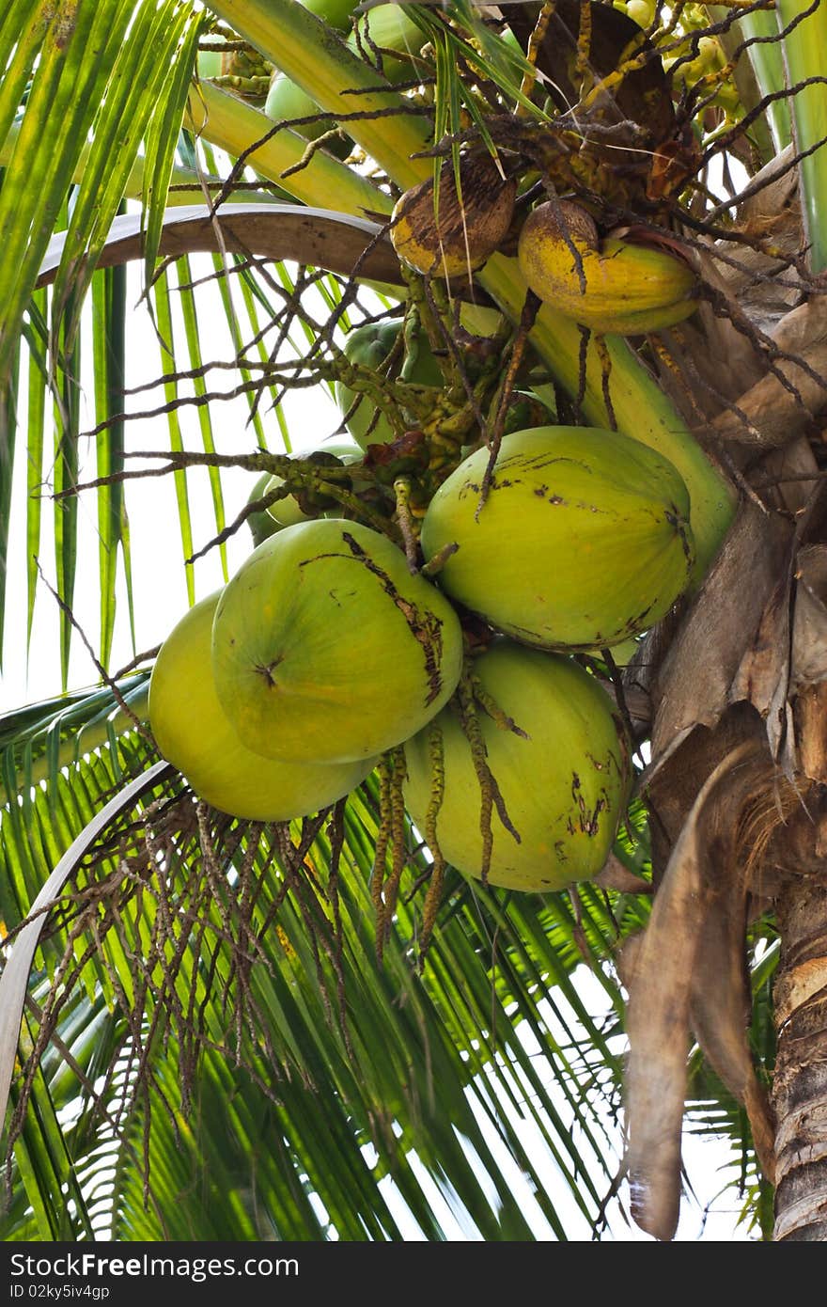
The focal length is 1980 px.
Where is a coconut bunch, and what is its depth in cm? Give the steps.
Location: (439, 657)
Edges: (169, 760), (690, 556)
Apparent size = sqrt((690 - 169)^2 + (760 - 556)^2) = 560 px
True size ≈ 47.0 cm
Distance from the camera = focal length * true size / apparent size = 1980 * 47.0 / 560 = 166.2 cm
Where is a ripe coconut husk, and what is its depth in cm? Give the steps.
Location: (454, 218)
Edges: (401, 259), (512, 178)
Apparent size = sqrt((512 - 401)^2 + (259 - 178)^2) = 137 px
True size ≈ 11.4 cm
Distance from the camera = focal length * true size / apparent size = 1980 * 11.4 / 137 = 164.8 cm
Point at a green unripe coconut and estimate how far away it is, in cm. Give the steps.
Location: (565, 536)
Edges: (424, 531), (693, 542)
Apparent size = sqrt((693 - 424)^2 + (542 - 531)^2) = 269 px
True size ≈ 22.4 cm
Distance from the camera = focal length * true size / apparent size = 1980 * 22.4 / 269 = 164.9 cm
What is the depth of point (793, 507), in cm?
177.9
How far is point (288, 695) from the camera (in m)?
1.612
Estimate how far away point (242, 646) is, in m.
1.640
